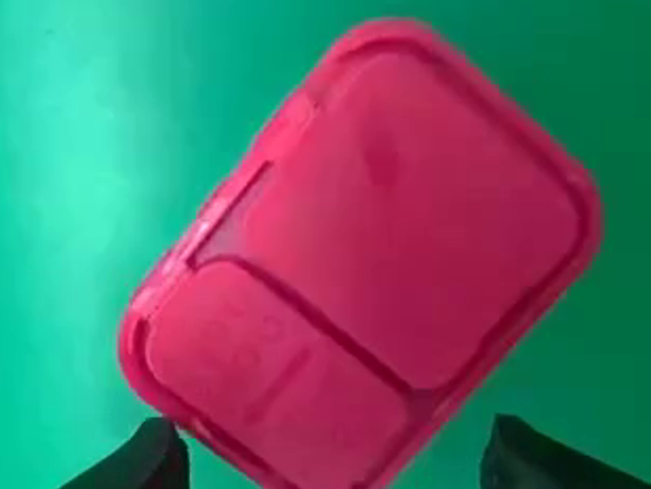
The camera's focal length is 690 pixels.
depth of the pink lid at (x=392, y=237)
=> It's about 3.5in away.
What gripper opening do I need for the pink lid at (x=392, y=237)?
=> Close to 2.3in.
